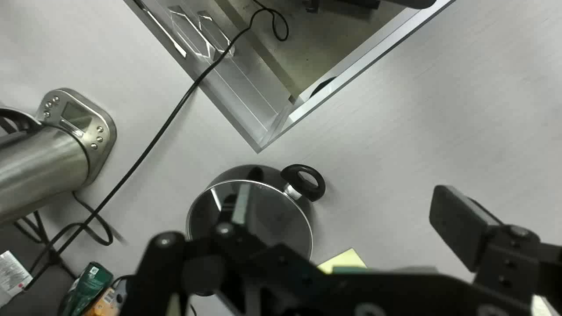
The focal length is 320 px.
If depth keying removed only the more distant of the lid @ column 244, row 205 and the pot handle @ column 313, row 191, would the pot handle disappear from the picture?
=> yes
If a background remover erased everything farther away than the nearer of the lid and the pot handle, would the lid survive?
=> yes
